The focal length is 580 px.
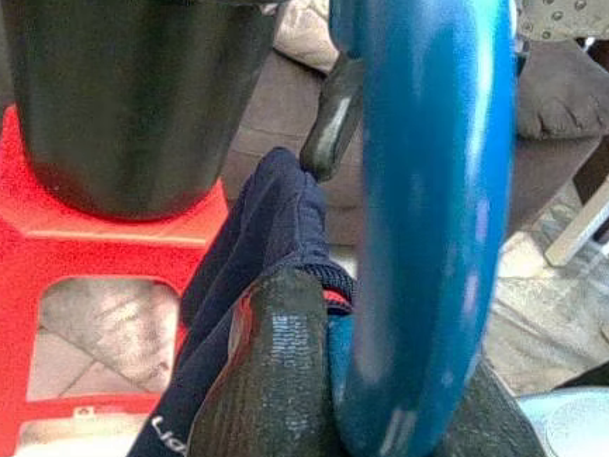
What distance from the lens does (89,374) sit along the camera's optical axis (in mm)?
901

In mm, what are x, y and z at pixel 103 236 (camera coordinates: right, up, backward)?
(-217, -10, -610)

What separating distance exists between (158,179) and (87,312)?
18.60 inches

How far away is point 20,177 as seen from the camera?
0.622 m

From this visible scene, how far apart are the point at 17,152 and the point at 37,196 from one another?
0.216 feet

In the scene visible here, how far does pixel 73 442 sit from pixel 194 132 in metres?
0.520

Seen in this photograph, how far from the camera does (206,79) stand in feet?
1.791

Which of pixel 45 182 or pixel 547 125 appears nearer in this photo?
pixel 45 182

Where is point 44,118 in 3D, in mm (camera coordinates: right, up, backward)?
(-252, 106, -551)

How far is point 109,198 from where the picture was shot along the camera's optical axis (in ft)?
1.997

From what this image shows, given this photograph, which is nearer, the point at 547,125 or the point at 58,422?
the point at 58,422

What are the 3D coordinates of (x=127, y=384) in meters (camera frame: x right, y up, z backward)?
(-0.289, -0.255, -0.912)

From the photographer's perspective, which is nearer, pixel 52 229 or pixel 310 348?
pixel 310 348

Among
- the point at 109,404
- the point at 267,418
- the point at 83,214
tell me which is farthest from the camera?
the point at 109,404

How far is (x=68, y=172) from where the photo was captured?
1.937ft

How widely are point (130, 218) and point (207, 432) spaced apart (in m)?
0.604

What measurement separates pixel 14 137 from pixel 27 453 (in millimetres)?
445

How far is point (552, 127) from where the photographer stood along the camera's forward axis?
1.151 m

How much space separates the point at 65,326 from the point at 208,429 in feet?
3.219

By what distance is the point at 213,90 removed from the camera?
0.564 m

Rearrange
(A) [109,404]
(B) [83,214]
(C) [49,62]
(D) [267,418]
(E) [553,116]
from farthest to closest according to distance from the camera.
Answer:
(E) [553,116] > (A) [109,404] > (B) [83,214] > (C) [49,62] > (D) [267,418]

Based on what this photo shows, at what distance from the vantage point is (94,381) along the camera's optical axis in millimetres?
896

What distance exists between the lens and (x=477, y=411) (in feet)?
0.199
